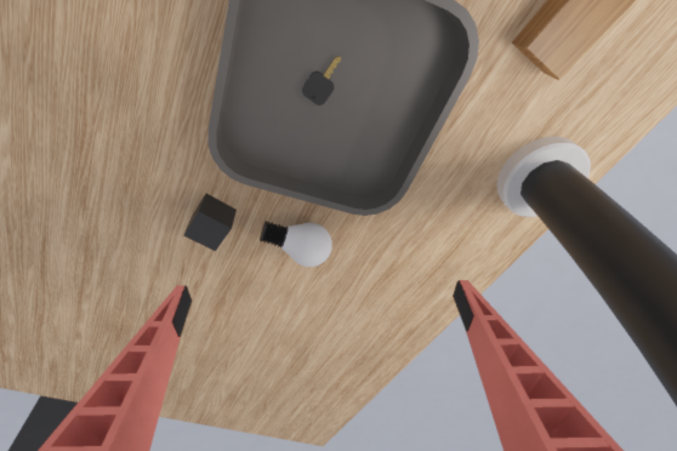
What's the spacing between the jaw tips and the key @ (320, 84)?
27.0 cm

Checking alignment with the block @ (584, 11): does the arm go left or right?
Right

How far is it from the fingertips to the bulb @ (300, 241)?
28.2 cm

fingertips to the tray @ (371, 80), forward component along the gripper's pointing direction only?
27.5 cm

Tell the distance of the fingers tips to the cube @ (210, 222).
29.2 cm

